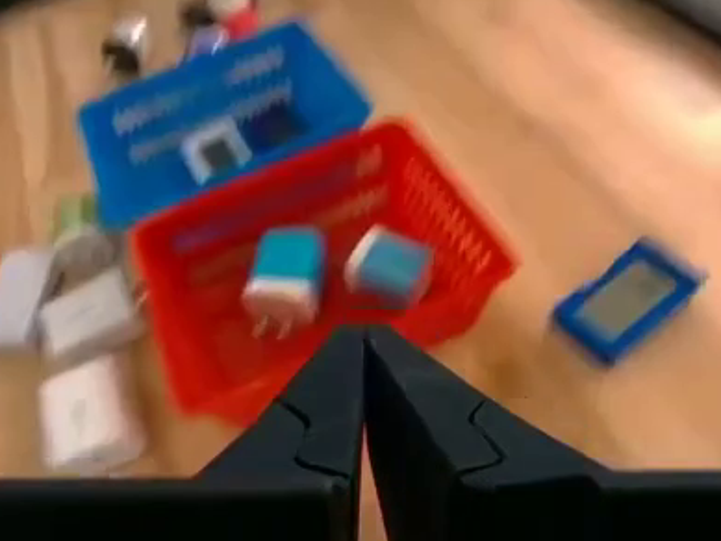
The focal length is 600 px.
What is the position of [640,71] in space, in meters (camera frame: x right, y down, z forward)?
(0.179, -0.129, 0.398)

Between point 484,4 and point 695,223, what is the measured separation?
0.24 metres

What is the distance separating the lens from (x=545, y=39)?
429 mm

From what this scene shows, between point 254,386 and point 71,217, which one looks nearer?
point 254,386

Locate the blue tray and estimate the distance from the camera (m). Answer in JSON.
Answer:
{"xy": [219, 150], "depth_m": 0.379}

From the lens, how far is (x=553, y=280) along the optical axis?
1.037 feet

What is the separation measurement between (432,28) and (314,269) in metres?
0.25

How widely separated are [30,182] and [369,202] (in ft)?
0.81

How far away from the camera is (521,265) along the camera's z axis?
32.3cm

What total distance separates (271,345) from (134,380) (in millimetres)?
73

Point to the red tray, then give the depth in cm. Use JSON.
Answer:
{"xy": [317, 276], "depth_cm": 30.0}

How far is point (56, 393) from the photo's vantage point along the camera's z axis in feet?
0.91

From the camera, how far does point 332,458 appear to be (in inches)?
2.44

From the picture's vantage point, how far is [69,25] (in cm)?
52.6

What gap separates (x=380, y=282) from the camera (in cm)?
29.3

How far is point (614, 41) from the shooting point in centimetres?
41.8

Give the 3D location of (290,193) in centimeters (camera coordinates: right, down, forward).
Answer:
(-3.8, -4.1, 31.5)

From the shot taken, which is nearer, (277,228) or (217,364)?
(217,364)

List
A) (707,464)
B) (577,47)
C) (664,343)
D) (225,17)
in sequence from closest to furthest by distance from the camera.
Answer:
(707,464) → (664,343) → (577,47) → (225,17)
